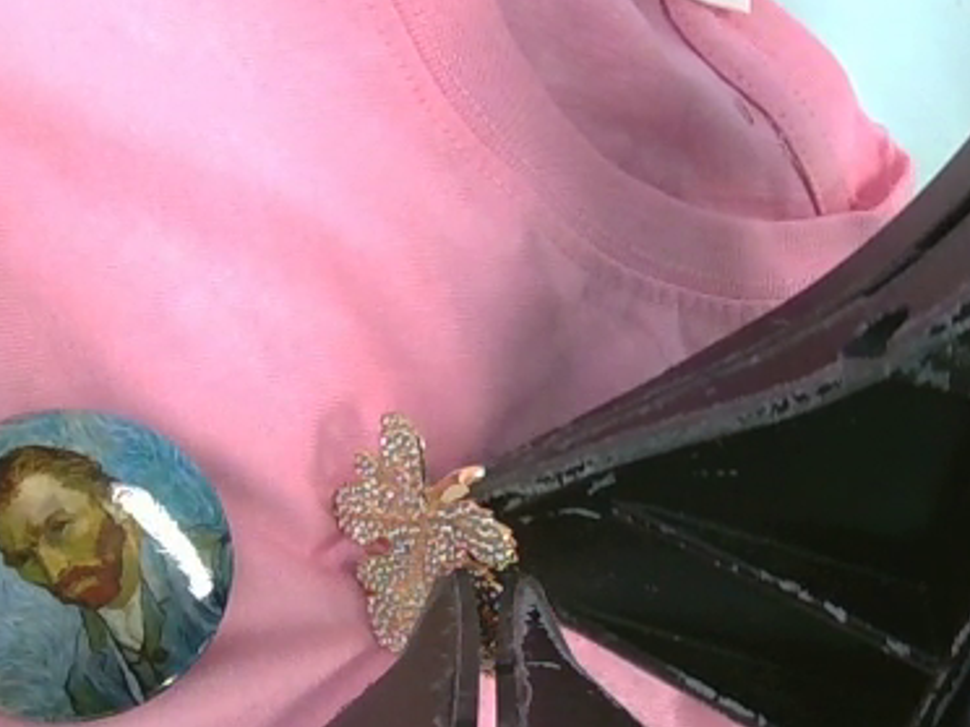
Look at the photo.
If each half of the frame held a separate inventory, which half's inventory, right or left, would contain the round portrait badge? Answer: left
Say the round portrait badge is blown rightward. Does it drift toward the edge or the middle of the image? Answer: the middle
